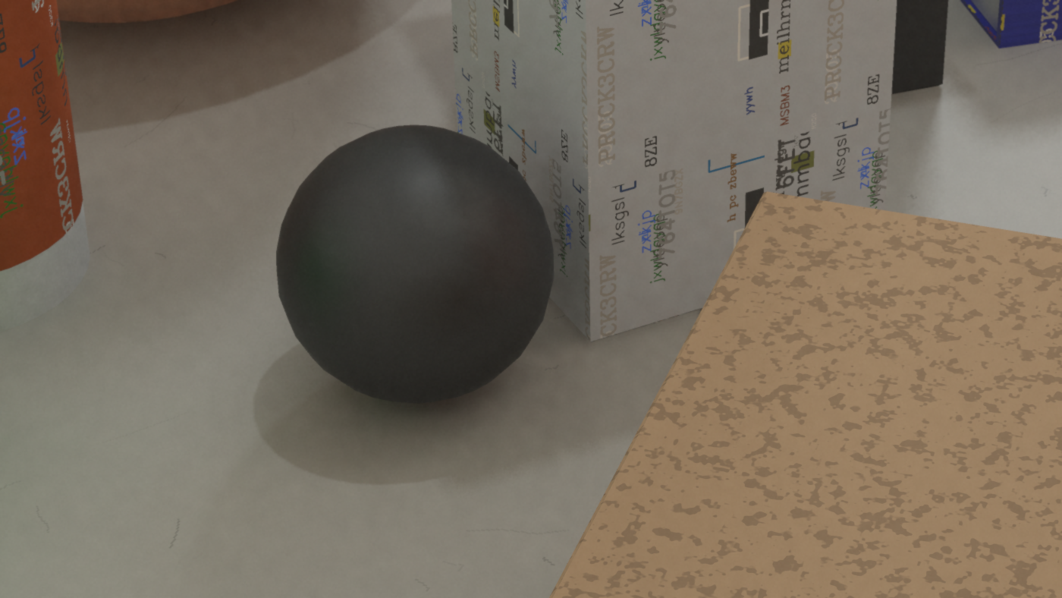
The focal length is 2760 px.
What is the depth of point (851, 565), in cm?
39.8
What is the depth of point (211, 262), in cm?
62.0
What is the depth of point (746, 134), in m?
0.58
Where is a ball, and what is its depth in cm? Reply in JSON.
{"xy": [415, 264], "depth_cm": 53.7}
